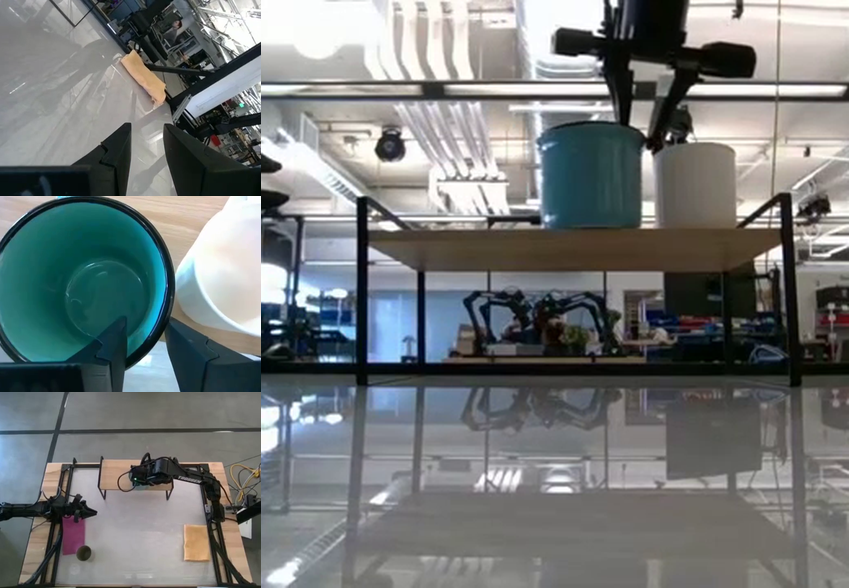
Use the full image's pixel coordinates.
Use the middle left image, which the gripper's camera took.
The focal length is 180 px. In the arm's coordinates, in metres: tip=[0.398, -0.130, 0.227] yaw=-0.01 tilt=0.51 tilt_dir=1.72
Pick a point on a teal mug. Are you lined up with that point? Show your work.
Teal mug: at (80, 282)
Spot straight below the gripper: (150, 324)
Error right in the picture ≈ -0.061 m
Error up in the picture ≈ 0.034 m
Picture right, in the arm's axes = (cos(yaw), sin(yaw)) = (cos(-0.01), sin(-0.01)) = (1.000, -0.010)
Picture up, in the arm's axes = (-sin(yaw), cos(yaw)) = (0.010, 1.000)
Move = error right * picture right + error up * picture up = -0.061 * (1.000, -0.010) + 0.034 * (0.010, 1.000) = (-0.061, 0.035) m
Goal = tip + move = (0.398, -0.130) + (-0.061, 0.035) = (0.337, -0.095) m
Length of the move = sqrt((-0.061)^2 + 0.035^2) = 0.070 m
Lined up (within 0.02 m)? 0.070 >= 0.02, so no
